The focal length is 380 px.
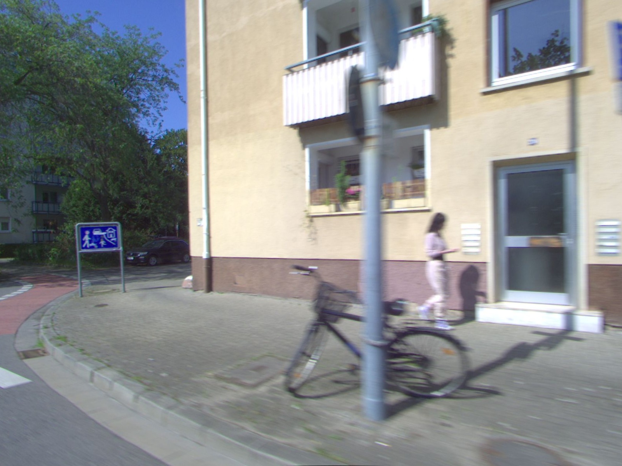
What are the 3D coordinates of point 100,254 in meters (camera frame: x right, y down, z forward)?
(-12.03, 1.18, 22.67)

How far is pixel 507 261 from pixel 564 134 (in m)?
1.96

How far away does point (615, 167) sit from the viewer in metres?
4.94

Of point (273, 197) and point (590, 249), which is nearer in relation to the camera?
point (590, 249)

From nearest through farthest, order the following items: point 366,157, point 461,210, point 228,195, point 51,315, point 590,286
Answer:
point 366,157 → point 590,286 → point 461,210 → point 51,315 → point 228,195

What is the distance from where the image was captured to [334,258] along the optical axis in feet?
24.6

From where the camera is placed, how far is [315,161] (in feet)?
26.4

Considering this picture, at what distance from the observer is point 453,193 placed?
6170 millimetres

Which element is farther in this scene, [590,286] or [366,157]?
[590,286]

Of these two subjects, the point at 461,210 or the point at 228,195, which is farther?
the point at 228,195

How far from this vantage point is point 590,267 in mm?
5107

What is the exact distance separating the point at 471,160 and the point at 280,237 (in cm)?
414

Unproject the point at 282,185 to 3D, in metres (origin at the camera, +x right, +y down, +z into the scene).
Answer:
(-0.60, -0.98, 8.26)

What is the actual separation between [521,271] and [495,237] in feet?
2.08

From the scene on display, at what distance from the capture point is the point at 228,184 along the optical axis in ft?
30.2

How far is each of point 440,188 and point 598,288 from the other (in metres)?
2.62

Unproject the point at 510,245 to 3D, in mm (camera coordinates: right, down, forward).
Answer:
(3176, 184, 5909)

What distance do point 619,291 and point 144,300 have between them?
29.4 ft

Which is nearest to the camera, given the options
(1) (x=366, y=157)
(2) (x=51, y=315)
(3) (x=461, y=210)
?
(1) (x=366, y=157)

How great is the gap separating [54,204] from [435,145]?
4258 centimetres

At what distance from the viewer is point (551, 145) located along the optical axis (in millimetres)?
5388

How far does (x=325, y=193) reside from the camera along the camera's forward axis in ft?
25.0

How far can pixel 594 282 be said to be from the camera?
199 inches
